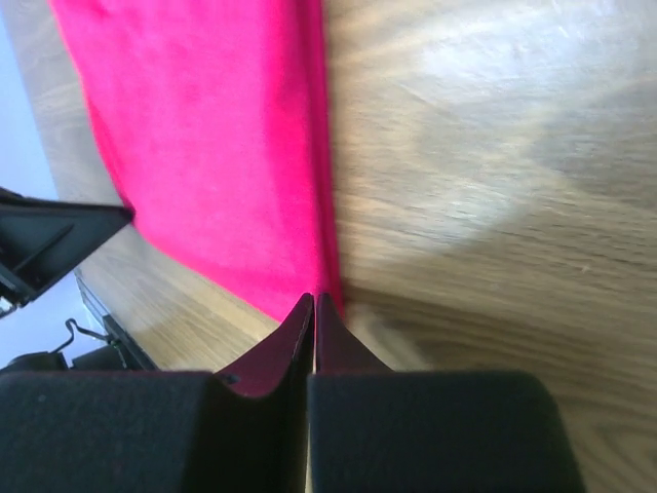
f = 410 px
Q1. Of the point at column 641, row 151 and the point at column 94, row 172, which has the smaller depth?
A1. the point at column 641, row 151

Q2. What distance separates the point at column 99, row 63 from the camera?
A2. 0.255 metres

Q3. Which is nearest the camera out of the point at column 152, row 217 and the point at column 252, row 43?
A3. the point at column 252, row 43

